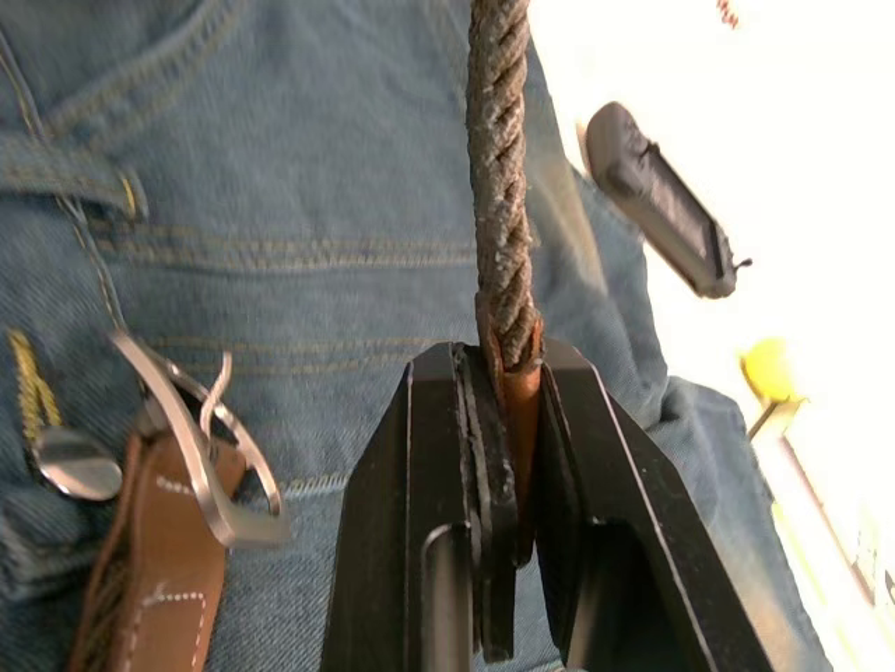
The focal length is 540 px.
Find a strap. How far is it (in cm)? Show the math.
Location: (157, 580)
Opposite edges: (102, 547), (223, 578)
Size in pixels = √((223 - 102)² + (578 - 547)²) = 125 px
Real size ≈ 2.2 cm
Depth = focal length · real size / size in pixels = 540 · 2.2 / 125 = 9.5 cm
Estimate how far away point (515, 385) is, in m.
0.072
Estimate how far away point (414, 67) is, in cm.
27.6
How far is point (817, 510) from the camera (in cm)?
40.6
